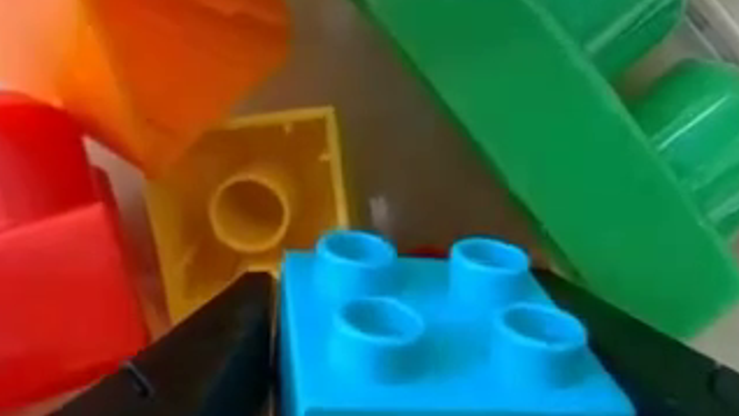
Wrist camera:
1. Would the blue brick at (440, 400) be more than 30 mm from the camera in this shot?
Yes.
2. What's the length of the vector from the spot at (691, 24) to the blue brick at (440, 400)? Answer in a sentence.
From the spot at (691, 24) to the blue brick at (440, 400) it is 92 mm.
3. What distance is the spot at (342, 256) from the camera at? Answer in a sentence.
The spot at (342, 256) lies at roughly 94 mm from the camera.
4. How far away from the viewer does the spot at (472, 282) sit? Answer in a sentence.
Relative to the camera, the spot at (472, 282) sits at a depth of 89 mm.
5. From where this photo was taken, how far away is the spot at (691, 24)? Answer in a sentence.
The spot at (691, 24) lies at roughly 131 mm from the camera.
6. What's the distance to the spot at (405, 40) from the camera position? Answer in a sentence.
Measured from the camera, the spot at (405, 40) is 99 mm away.
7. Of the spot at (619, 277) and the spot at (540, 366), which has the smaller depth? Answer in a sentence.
Of the spot at (619, 277) and the spot at (540, 366), the one in front from the camera's view is the spot at (540, 366).
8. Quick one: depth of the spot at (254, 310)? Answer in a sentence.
The spot at (254, 310) is at a depth of 91 mm.
